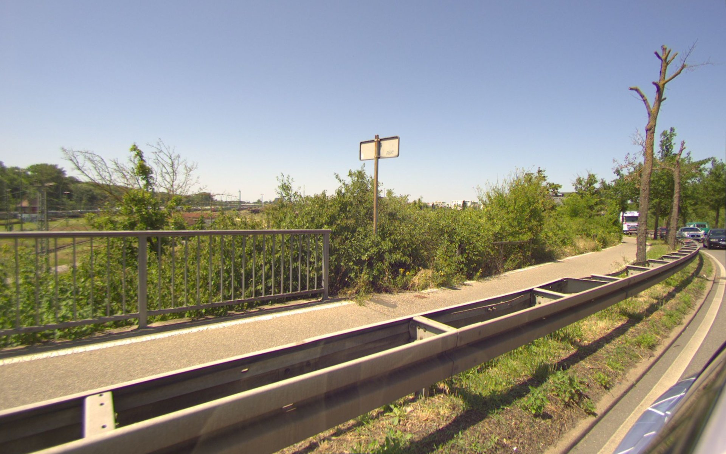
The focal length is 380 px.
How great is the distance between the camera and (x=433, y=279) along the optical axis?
270 inches

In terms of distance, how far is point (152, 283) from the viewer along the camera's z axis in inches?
176

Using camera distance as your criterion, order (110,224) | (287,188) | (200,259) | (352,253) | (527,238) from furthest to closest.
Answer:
(527,238) → (110,224) → (287,188) → (352,253) → (200,259)

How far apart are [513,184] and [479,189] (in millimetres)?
1091

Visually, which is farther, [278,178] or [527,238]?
[527,238]

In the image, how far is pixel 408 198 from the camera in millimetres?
10226

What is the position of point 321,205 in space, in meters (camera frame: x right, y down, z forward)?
(-0.63, -0.28, 6.45)

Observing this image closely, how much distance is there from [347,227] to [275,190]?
1.75 m

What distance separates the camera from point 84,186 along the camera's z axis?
819 centimetres

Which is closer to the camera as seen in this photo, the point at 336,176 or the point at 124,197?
the point at 336,176

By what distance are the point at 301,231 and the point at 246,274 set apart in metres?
0.99

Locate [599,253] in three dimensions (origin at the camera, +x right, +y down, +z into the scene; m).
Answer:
(10.51, 1.28, 16.38)

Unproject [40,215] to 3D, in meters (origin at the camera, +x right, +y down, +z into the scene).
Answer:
(-32.00, -0.71, 37.77)

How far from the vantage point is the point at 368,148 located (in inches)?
269

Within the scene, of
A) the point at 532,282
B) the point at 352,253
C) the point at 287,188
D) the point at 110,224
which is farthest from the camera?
the point at 110,224

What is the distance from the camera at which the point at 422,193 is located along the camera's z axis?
10207 millimetres

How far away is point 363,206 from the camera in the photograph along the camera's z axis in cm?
760

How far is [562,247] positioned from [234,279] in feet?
43.2

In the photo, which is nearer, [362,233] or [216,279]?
[216,279]

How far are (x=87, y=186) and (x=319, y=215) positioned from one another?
223 inches

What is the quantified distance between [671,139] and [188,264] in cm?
4389

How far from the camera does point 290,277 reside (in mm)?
5569

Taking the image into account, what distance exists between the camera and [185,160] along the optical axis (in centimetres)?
1104
